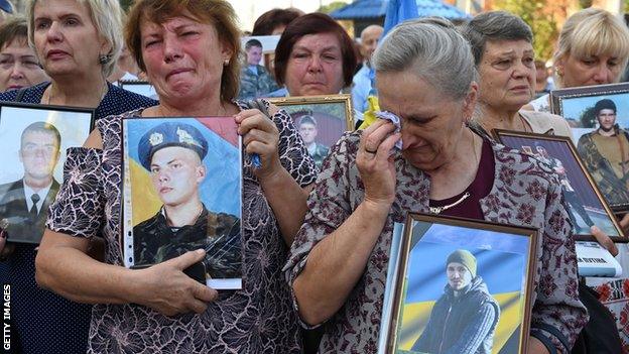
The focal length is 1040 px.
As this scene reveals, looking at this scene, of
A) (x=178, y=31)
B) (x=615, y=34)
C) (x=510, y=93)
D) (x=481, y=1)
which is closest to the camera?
(x=178, y=31)

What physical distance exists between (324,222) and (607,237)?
1.52 m

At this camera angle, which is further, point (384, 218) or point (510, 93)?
point (510, 93)

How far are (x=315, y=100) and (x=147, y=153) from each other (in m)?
2.07

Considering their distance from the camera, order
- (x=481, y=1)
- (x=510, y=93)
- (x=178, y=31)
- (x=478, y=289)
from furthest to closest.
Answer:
(x=481, y=1) > (x=510, y=93) > (x=178, y=31) > (x=478, y=289)

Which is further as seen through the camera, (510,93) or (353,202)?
(510,93)

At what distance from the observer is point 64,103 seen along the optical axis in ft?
14.8

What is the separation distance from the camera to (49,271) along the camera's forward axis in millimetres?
3436

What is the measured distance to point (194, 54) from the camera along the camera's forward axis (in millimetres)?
3555

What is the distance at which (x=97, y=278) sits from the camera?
10.9 feet

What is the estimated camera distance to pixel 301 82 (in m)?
6.00

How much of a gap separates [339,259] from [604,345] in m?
1.07

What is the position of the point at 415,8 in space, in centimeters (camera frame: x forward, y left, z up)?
(699, -68, 113)

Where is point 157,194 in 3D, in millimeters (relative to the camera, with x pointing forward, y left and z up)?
(3361, 505, -55)

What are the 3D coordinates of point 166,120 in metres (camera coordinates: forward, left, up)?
(3.38, 0.48, 0.18)

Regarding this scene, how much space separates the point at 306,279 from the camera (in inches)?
124

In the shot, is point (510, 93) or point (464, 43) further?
point (510, 93)

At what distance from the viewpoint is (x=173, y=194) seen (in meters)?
3.36

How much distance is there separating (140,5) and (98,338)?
1.15m

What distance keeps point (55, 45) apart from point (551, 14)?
2390 cm

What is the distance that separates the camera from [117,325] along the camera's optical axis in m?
3.48

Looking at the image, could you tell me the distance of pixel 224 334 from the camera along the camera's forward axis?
342 centimetres

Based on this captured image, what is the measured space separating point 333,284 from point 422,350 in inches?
13.0
